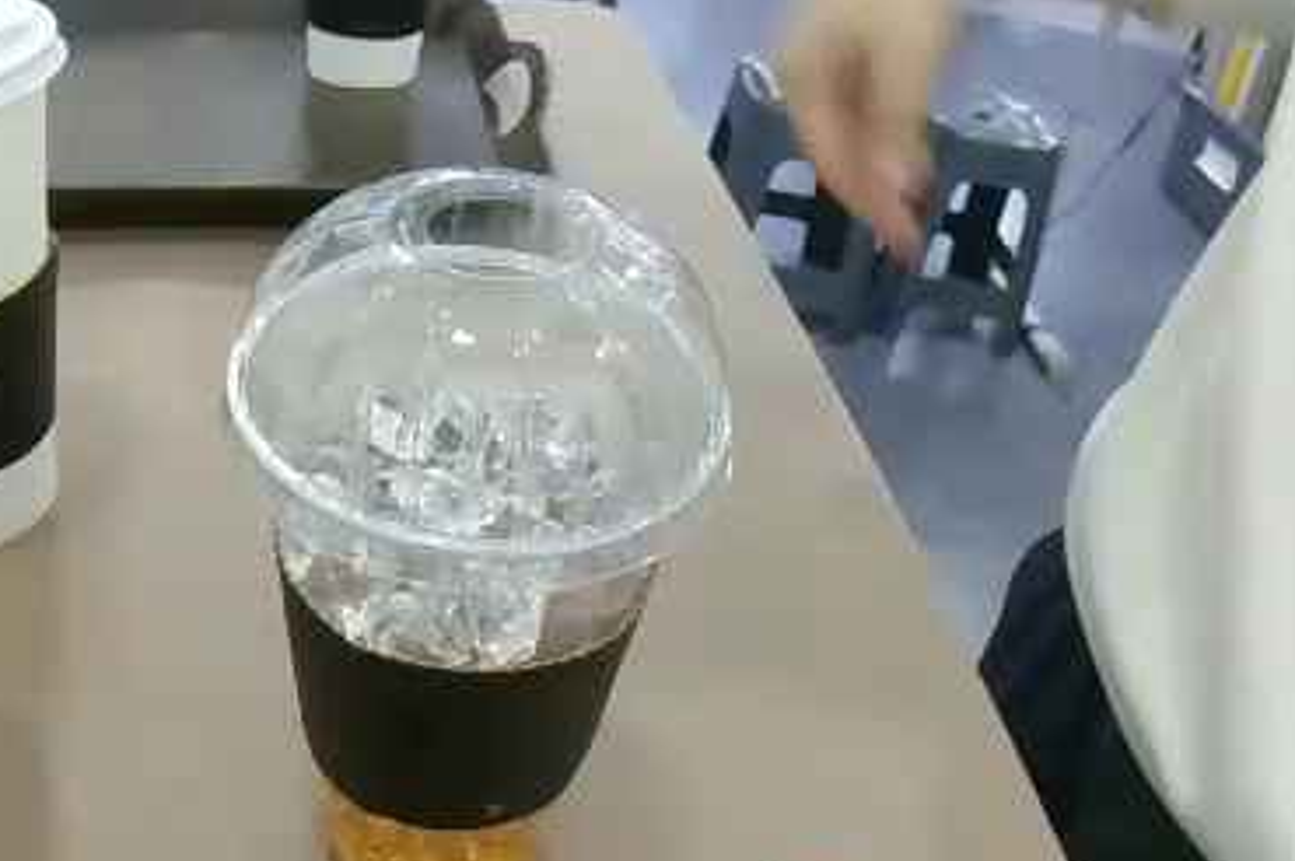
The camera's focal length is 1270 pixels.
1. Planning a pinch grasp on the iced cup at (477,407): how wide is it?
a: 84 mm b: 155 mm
a
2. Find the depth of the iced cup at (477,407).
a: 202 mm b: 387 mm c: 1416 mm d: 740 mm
a
